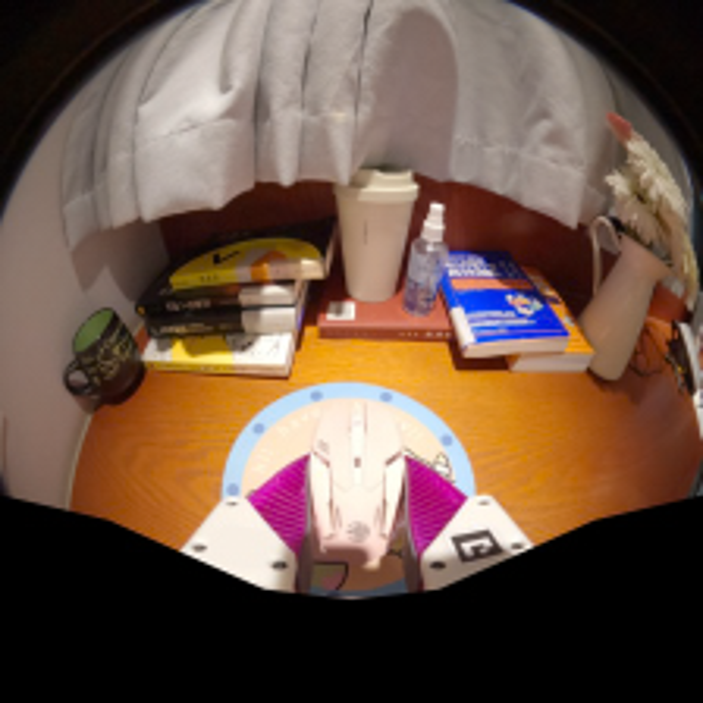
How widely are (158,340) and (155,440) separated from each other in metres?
0.14

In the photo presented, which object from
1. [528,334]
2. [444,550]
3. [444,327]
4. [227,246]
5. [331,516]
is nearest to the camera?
[444,550]

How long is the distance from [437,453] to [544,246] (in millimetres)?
413

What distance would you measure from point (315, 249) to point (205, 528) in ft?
0.95

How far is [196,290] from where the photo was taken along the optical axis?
0.951 ft

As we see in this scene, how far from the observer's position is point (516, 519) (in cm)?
17.5

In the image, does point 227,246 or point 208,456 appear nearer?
point 208,456

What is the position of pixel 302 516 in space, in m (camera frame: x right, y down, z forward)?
(-0.019, 0.064, 0.091)

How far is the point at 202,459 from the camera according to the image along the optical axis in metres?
0.22

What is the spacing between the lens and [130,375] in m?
0.26

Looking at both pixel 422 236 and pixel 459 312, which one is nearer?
pixel 422 236

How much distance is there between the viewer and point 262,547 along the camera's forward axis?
0.07 metres

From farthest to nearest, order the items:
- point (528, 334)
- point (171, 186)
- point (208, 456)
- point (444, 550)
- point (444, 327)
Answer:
point (444, 327) > point (528, 334) > point (208, 456) > point (171, 186) > point (444, 550)

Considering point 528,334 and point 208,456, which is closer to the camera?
point 208,456

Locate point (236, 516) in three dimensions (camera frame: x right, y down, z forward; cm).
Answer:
(-4.4, 6.3, 8.3)

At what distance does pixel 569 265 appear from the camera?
0.39 metres

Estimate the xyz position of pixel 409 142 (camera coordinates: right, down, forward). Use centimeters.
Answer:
(6.3, -23.0, 23.3)

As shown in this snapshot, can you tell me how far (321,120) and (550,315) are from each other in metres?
0.33

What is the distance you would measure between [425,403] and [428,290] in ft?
0.41

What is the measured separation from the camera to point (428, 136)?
22.7 centimetres

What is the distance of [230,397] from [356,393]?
135 mm

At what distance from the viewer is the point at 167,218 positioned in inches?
14.01

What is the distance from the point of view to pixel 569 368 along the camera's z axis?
0.29m
